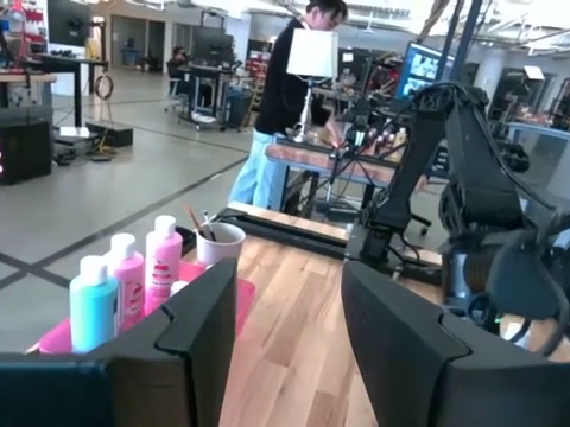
estimated 3D distance, the point at 272,343 to the point at 306,293	0.17 meters
estimated 3D distance, the point at 371,120 to the point at 63,31	3.12 meters
estimated 3D distance, the point at 201,37 to the point at 50,276	4.29 meters
the point at 272,343 distance from lens	0.57 meters
the point at 50,276 distance to camera	2.00 meters
